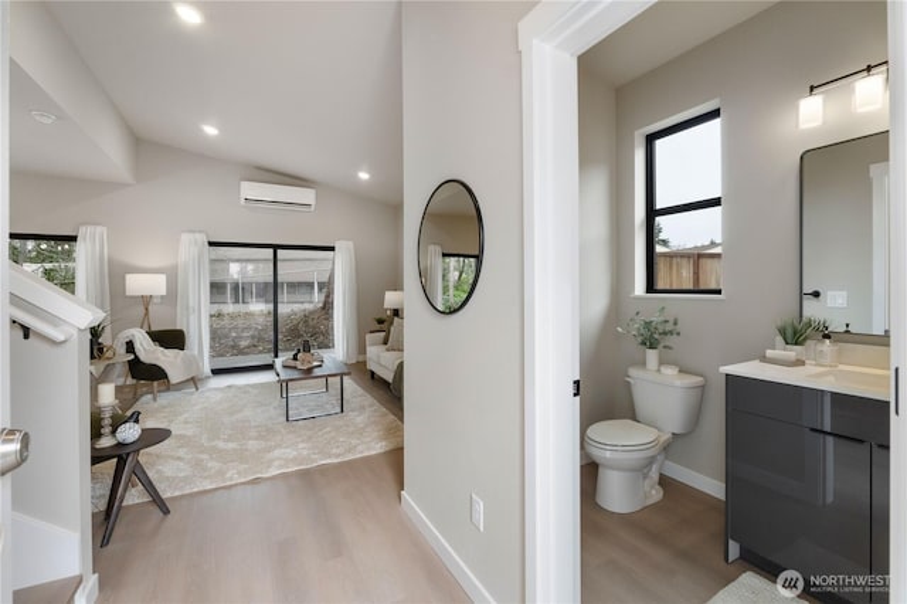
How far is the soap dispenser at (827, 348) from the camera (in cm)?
176.3
